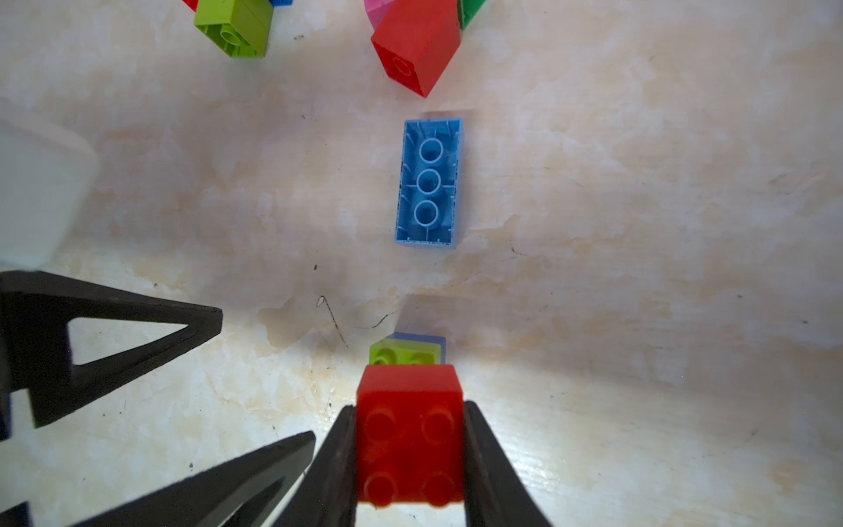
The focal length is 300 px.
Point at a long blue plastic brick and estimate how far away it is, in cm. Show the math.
Pixel: (428, 189)
Opposite edges: (400, 178), (459, 183)
Apparent size = sqrt((459 - 400)**2 + (183 - 178)**2) = 59 px
True size ~ 3.3 cm
Depth = focal length * true size / apparent size = 300 * 3.3 / 59 = 16.8 cm
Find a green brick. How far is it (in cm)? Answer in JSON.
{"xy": [235, 23], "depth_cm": 19.8}
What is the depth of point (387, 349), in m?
0.14
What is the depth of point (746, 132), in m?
0.14
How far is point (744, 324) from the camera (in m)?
0.14
